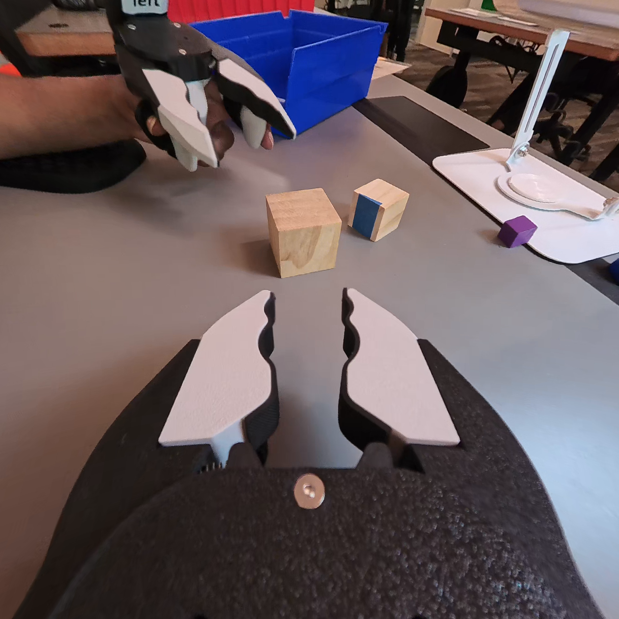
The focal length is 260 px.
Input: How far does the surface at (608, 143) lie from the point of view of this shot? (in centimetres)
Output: The camera is 219.7 centimetres from the surface at (608, 143).
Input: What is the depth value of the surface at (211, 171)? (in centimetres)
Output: About 33.8 centimetres.
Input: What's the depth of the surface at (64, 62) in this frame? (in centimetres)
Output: Maybe 54.5 centimetres.
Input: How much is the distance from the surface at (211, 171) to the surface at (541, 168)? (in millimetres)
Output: Around 453 millimetres.
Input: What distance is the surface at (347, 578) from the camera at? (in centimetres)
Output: That's 4.0 centimetres.
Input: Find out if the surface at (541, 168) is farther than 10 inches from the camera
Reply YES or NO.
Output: YES.
